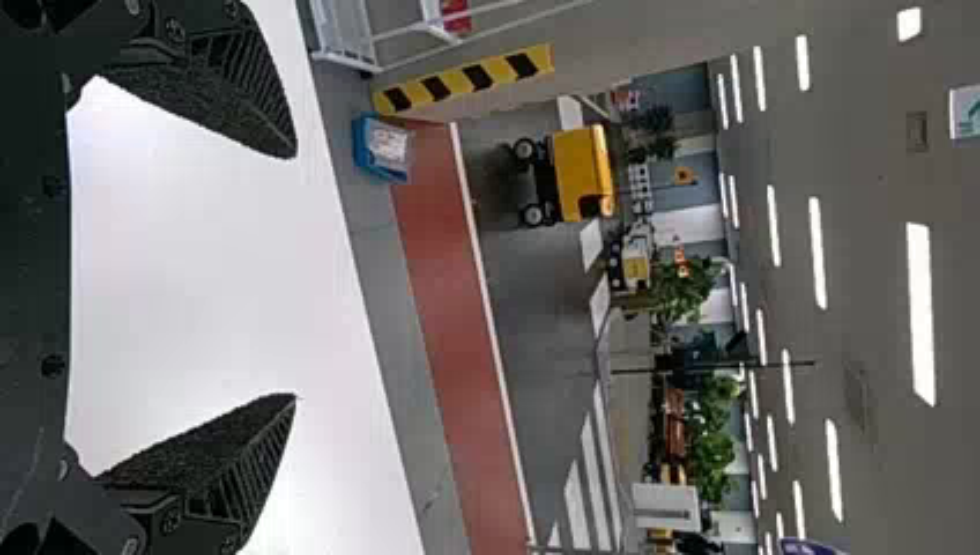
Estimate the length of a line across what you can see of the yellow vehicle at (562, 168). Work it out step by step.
Actual span: about 67.8 cm
Opposite edges: (557, 136), (570, 220)
Span in the image = sqrt((570 - 557)^2 + (220 - 136)^2) = 85 px
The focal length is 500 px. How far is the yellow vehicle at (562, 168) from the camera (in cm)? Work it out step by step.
Distance from the camera = focal length * actual span / span in the image = 500 * 67.8 / 85 = 398.8 cm
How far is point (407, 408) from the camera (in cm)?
218.2
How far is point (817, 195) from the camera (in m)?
5.437
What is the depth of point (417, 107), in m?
2.197
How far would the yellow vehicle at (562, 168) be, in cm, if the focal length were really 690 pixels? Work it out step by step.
Distance from the camera = focal length * actual span / span in the image = 690 * 67.8 / 85 = 550.4 cm
